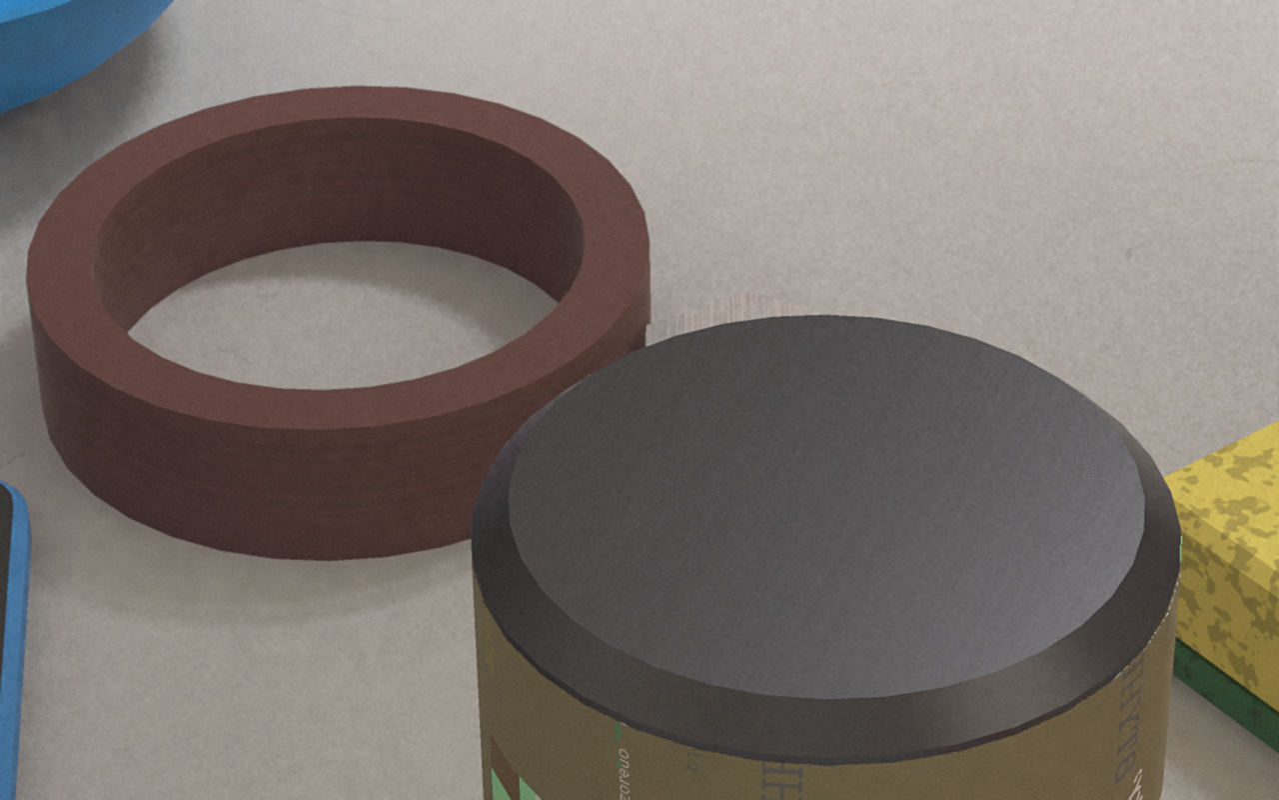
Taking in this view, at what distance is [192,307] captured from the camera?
2.067ft

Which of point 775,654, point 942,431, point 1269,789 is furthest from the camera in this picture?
point 1269,789

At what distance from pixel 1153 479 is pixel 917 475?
0.03 metres

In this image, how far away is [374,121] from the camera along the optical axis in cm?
63.1

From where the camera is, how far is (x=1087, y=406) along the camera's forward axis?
16.39 inches

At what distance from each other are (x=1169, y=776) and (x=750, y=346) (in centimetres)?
13.6

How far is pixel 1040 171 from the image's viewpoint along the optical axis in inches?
25.97

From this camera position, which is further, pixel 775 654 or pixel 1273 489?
pixel 1273 489

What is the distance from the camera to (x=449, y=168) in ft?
2.08

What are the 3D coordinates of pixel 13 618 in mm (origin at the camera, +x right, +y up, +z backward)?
(-89, -31, -553)

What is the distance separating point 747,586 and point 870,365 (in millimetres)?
41

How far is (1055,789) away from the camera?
0.39m

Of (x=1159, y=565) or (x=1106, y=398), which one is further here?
(x=1106, y=398)

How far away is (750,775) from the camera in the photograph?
0.38 metres

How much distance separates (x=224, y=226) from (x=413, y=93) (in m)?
0.04

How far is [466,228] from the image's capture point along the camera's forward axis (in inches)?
25.13

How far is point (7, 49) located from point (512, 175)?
0.09 metres

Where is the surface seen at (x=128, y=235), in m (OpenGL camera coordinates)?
(-0.081, 0.026, -0.617)

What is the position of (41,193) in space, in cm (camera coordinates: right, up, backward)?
(-10.1, 3.5, -65.9)

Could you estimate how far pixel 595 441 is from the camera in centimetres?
41.2

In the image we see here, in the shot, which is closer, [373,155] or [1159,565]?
[1159,565]

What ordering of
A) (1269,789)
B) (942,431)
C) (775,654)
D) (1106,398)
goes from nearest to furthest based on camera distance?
1. (775,654)
2. (942,431)
3. (1269,789)
4. (1106,398)
